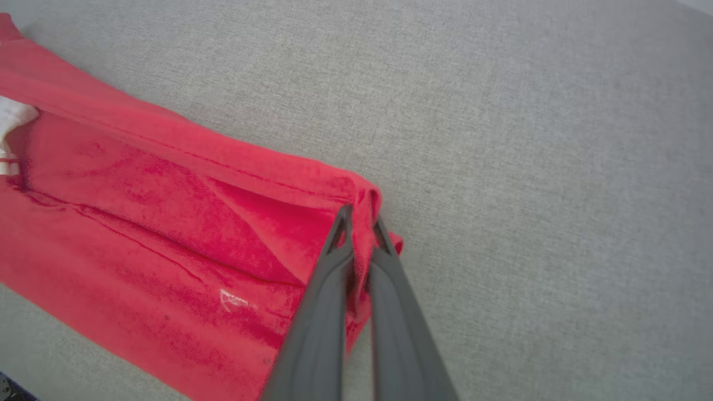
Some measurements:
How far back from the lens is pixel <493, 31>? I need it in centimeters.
I'd estimate 21.7 cm.
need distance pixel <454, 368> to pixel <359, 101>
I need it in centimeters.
Roughly 18.1 cm.
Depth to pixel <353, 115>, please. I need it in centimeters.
Estimated at 19.6 cm.
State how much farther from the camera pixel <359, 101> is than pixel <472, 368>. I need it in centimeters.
By about 4.8 cm.
